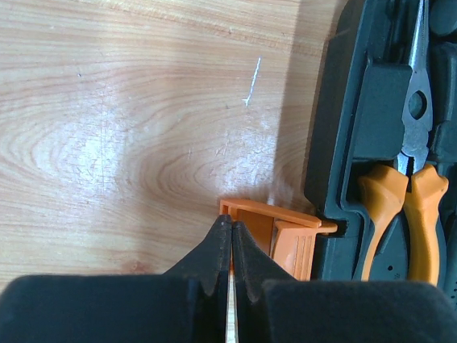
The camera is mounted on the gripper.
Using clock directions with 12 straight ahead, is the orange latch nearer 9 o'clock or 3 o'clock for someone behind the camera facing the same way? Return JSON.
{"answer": "3 o'clock"}

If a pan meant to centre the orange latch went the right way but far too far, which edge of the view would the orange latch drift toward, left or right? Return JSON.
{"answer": "left"}

